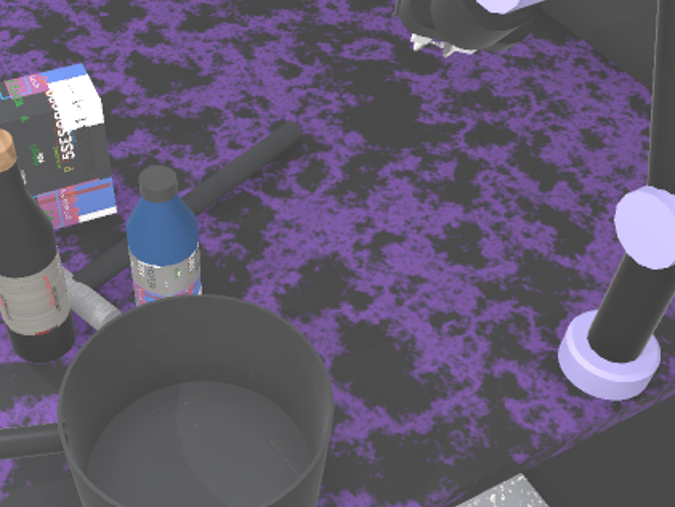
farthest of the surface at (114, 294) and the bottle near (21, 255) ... the surface at (114, 294)
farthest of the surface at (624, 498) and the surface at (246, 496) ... the surface at (624, 498)
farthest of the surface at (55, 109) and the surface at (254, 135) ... the surface at (254, 135)
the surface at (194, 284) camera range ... 0.786 metres
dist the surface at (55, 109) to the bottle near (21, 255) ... 0.176 metres
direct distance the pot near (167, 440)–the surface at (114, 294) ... 0.176 metres
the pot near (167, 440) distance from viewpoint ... 0.745 metres
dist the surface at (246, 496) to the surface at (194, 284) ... 0.189 metres
